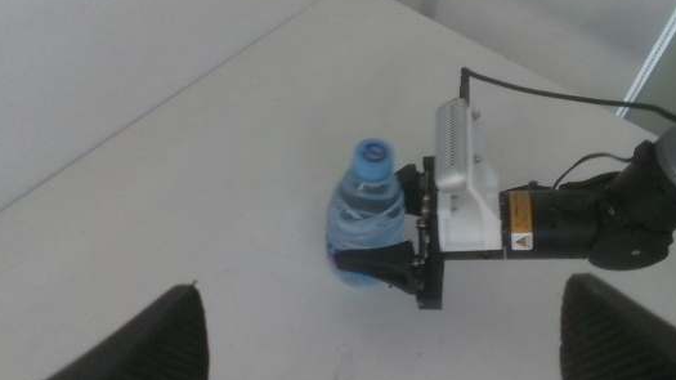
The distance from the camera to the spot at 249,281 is 56 centimeters.
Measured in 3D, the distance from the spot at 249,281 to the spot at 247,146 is 17 centimeters.
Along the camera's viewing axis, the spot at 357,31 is 79 centimeters out.
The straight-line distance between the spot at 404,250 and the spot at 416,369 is 12 centimeters.
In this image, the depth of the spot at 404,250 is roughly 46 centimeters.
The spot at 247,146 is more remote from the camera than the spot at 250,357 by 15 centimeters.
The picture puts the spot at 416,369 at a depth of 51 centimeters.
